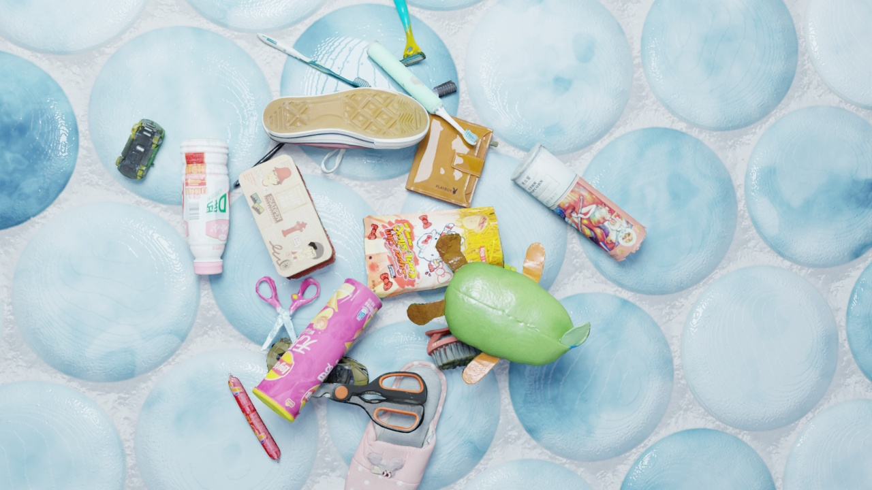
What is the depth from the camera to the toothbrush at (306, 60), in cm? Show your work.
Edges: (257, 36), (370, 86)
Real size across the view ≈ 19.0 cm
Apparent size = √((370 - 257)² + (86 - 36)²) = 124 px
Focal length ≈ 630 px
Depth = focal length · real size / apparent size = 630 · 19.0 / 124 = 96.5 cm
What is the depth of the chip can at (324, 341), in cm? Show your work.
Edges: (370, 289), (270, 408)
Real size across the view ≈ 22.3 cm
Apparent size = √((370 - 270)² + (408 - 289)²) = 155 px
Depth = focal length · real size / apparent size = 630 · 22.3 / 155 = 90.6 cm
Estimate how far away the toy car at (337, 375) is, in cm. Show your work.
Edges: (268, 352), (368, 374)
Real size across the view ≈ 15.5 cm
Apparent size = √((368 - 268)² + (374 - 352)²) = 102 px
Depth = focal length · real size / apparent size = 630 · 15.5 / 102 = 95.7 cm
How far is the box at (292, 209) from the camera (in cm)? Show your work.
Edges: (263, 163), (310, 273)
Real size across the view ≈ 17.8 cm
Apparent size = √((310 - 263)² + (273 - 163)²) = 120 px
Depth = focal length · real size / apparent size = 630 · 17.8 / 120 = 93.5 cm
